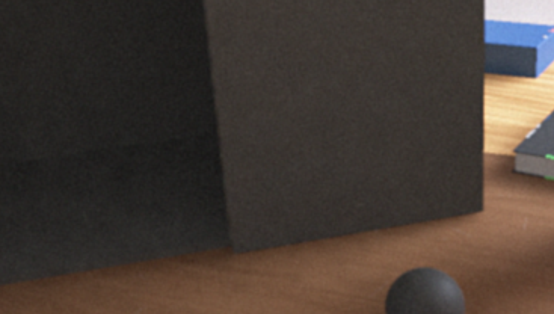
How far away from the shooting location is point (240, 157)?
54.2 cm

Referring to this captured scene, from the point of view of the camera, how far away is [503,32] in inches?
33.45

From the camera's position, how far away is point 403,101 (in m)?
0.55

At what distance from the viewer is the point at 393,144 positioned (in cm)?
55.8

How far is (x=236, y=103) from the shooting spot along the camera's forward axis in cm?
52.8

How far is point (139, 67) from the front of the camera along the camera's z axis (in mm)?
707
